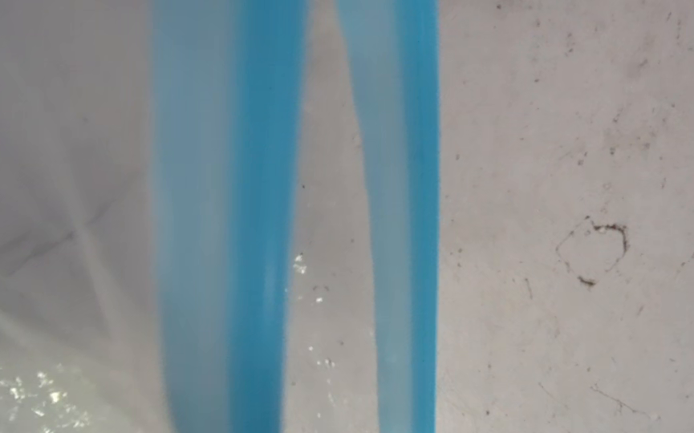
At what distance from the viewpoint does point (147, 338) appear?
136 millimetres

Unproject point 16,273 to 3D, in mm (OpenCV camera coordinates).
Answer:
(-82, 13, 124)

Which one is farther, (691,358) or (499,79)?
(691,358)

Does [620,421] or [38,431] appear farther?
[620,421]

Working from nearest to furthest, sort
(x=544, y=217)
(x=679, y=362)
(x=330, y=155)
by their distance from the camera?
(x=330, y=155) → (x=544, y=217) → (x=679, y=362)

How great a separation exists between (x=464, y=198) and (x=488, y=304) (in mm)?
32

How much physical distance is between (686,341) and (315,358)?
12.8cm

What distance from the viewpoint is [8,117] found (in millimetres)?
120

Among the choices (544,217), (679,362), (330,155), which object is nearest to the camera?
(330,155)

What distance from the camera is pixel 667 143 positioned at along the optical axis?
0.179 metres

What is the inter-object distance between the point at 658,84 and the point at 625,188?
3.0 centimetres

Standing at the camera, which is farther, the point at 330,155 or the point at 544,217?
the point at 544,217

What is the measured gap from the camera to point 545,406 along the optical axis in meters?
0.178

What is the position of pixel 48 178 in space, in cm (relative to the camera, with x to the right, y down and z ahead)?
(-7.3, -0.8, 12.4)

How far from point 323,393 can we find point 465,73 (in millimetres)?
93

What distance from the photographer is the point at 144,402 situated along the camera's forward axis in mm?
138

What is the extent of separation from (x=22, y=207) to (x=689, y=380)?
8.43 inches

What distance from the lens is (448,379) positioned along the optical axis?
166mm

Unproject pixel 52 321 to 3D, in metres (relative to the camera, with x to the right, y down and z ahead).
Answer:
(-0.075, 0.025, 0.128)

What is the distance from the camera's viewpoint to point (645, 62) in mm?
173

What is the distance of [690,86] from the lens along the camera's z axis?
0.587 ft

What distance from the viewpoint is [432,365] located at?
16.4 cm

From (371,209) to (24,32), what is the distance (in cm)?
9.5
